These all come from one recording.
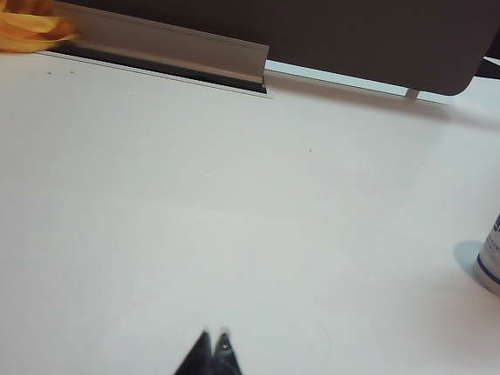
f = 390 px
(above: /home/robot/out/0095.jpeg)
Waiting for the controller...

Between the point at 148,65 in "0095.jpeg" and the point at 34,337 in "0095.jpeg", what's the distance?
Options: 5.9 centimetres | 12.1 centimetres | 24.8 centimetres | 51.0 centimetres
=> 51.0 centimetres
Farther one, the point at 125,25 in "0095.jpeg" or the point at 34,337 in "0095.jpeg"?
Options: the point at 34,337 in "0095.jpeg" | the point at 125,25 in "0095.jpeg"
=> the point at 125,25 in "0095.jpeg"
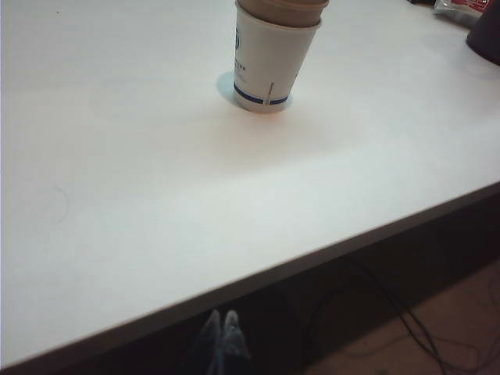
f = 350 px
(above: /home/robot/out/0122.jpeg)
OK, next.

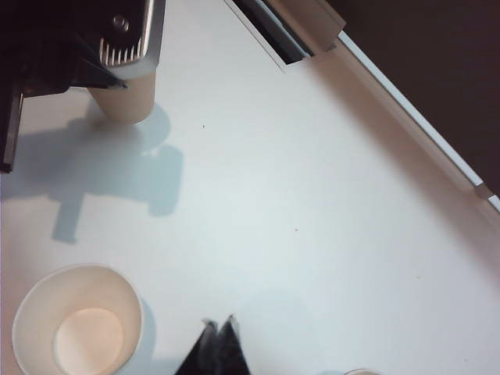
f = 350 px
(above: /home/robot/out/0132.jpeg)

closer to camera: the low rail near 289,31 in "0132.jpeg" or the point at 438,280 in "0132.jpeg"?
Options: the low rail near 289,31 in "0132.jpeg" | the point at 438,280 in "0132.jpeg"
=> the point at 438,280 in "0132.jpeg"
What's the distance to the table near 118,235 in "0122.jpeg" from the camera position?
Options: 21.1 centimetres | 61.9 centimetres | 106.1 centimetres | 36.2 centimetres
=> 21.1 centimetres
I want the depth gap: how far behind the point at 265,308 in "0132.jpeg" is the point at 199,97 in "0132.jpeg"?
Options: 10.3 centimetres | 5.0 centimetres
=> 10.3 centimetres
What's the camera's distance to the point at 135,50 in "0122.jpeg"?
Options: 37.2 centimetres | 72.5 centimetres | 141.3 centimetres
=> 37.2 centimetres
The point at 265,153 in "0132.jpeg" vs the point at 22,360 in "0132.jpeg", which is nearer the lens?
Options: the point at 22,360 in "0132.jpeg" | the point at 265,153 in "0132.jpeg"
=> the point at 22,360 in "0132.jpeg"
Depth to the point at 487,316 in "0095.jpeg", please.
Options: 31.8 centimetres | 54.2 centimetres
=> 31.8 centimetres
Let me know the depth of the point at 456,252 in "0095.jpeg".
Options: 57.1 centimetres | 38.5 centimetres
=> 38.5 centimetres
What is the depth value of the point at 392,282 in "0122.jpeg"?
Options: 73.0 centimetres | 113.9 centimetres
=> 113.9 centimetres
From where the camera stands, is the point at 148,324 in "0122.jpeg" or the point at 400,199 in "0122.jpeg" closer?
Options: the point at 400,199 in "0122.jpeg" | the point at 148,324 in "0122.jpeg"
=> the point at 148,324 in "0122.jpeg"
